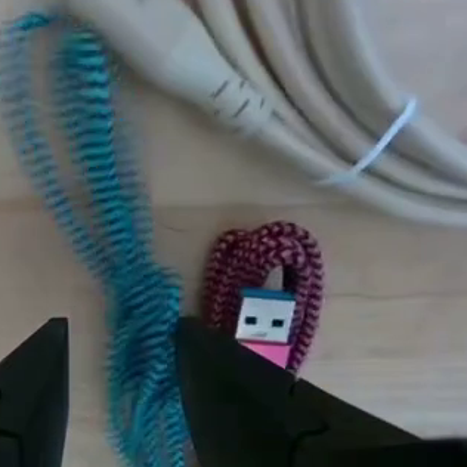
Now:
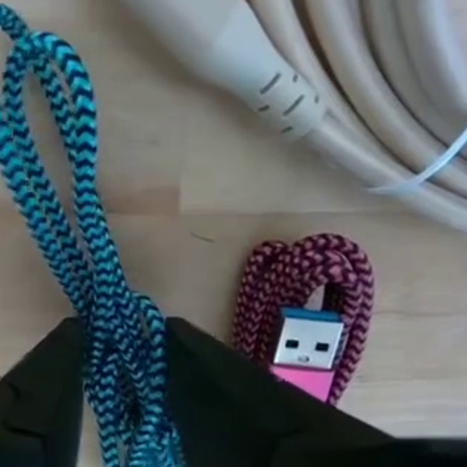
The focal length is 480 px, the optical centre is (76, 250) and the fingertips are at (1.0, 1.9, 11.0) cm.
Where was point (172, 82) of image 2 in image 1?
[138, 90]
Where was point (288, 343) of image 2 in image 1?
[247, 320]
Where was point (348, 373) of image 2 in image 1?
[304, 347]
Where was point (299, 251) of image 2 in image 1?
[256, 238]
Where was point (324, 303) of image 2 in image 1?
[284, 285]
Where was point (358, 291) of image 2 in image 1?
[307, 273]
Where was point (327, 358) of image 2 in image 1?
[283, 333]
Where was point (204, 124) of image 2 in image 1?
[168, 127]
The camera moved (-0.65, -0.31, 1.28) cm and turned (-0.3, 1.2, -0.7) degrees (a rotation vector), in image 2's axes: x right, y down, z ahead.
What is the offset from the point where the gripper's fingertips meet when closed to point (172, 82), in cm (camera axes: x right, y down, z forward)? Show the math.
Match in image 1: (138, 90)
Lens distortion: small
Without the rotation = (138, 90) rotated by (0.3, -1.2, 0.7) degrees = (130, 88)
Parallax in x = 130 - 172 = -42 px
Pixels from centre = 130 - 76 = 54 px
Depth = (focal length × move right - pixels from centre × move ahead) / parallax = (480 × (-0.65) - 54 × 1.28) / (-42) = (-312 - 69.12) / (-42) = -381.12 / (-42) = 9.1 cm
Right of the camera = (x - centre x) × depth / focal length = (172 - 76) × 9.1 / 480 = 1.8 cm
Down from the camera = (y - centre y) × depth / focal length = (82 - 250) × 9.1 / 480 = -3.2 cm
From the fingertips = (right, down, depth) - fingertips = (1.8, -3.2, 9.1) - (1.0, 1.9, 11.0) = (0.8, -5.1, -1.9) cm
Would closing now pinch that exact spot? no
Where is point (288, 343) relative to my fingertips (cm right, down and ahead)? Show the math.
Match in image 1: (247, 320)
Lens distortion: small
Without the rotation = (247, 320) rotated by (0.3, -1.2, 0.7) degrees = (235, 319)
Parallax in x = 235 - 288 = -53 px
Pixels from centre = 235 - 76 = 159 px
Depth = (focal length × move right - pixels from centre × move ahead) / parallax = (480 × (-0.65) - 159 × 1.28) / (-53) = (-312 - 203.52) / (-53) = -515.52 / (-53) = 9.7 cm
Right of the camera = (x - centre x) × depth / focal length = (288 - 76) × 9.7 / 480 = 4.3 cm
Down from the camera = (y - centre y) × depth / focal length = (343 - 250) × 9.7 / 480 = 1.9 cm
From the fingertips = (right, down, depth) - fingertips = (4.3, 1.9, 9.7) - (1.0, 1.9, 11.0) = (3.3, 0.0, -1.3) cm
Would closing now pinch that exact spot? maybe
